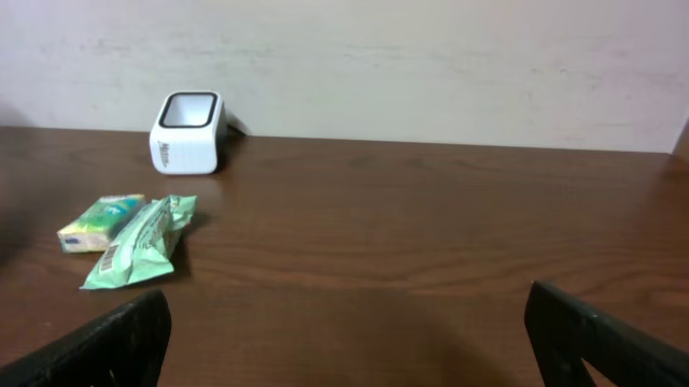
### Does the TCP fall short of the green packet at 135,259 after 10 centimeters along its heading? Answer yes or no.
Yes.

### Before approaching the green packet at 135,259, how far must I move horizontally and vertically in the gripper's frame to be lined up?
17.8 centimeters to the left and 10.5 centimeters down.

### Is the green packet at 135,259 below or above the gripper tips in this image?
Above.

